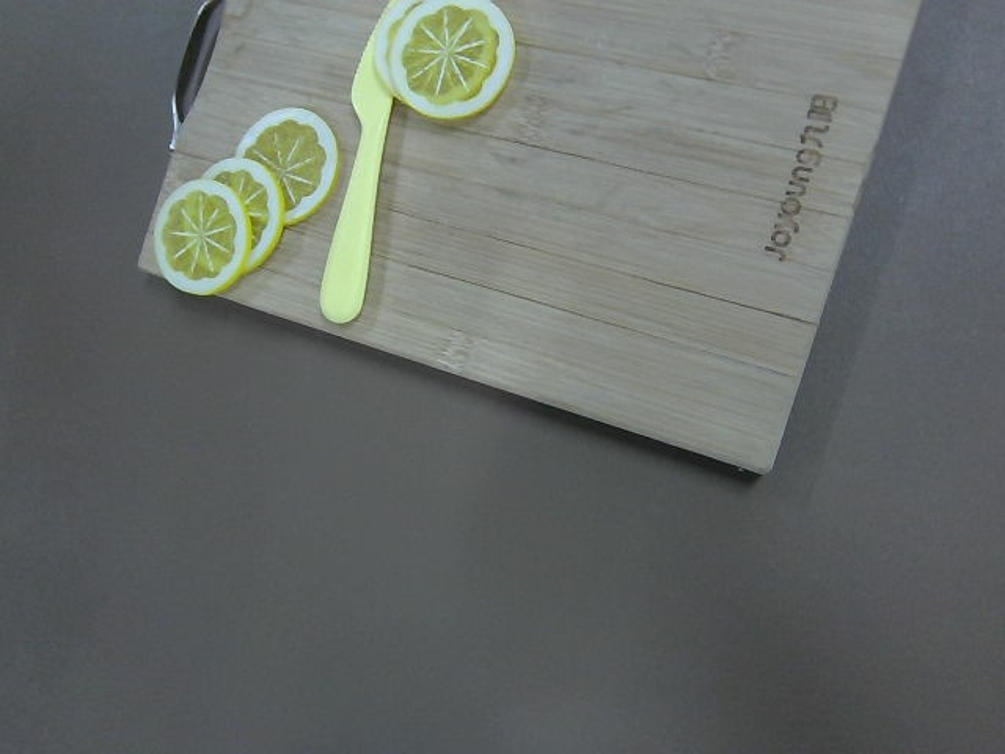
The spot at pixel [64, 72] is 0.0cm above the work surface.
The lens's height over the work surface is 32.4cm.
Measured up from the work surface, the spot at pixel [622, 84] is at 1.6cm.
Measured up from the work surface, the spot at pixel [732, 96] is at 1.6cm.
